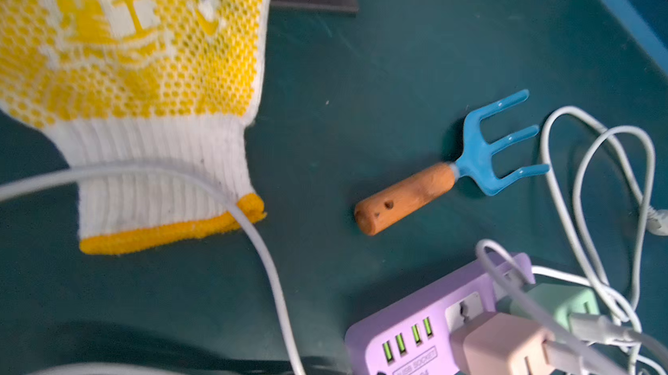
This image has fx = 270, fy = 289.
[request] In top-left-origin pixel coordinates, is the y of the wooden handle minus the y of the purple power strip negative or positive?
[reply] negative
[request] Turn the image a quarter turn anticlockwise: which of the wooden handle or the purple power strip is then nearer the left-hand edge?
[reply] the wooden handle
